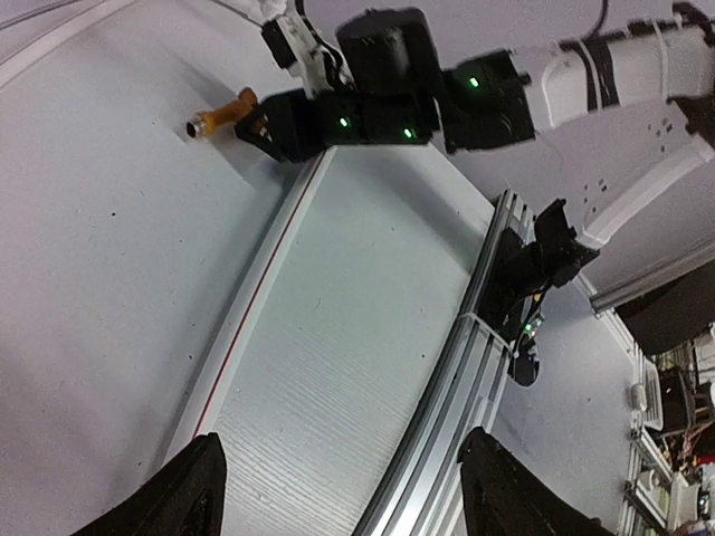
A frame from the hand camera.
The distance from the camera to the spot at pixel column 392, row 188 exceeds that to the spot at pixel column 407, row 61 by 0.246 m.
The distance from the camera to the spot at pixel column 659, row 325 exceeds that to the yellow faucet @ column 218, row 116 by 0.659 m.
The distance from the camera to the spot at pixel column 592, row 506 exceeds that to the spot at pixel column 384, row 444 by 0.099 m.
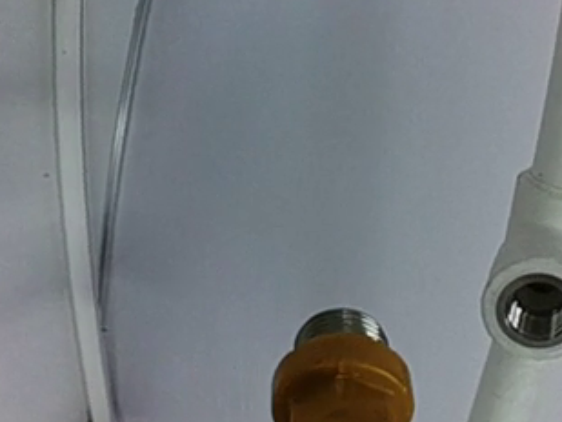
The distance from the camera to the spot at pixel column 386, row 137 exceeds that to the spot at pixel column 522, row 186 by 0.361 m.
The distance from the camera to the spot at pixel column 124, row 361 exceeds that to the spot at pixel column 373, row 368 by 0.597 m.
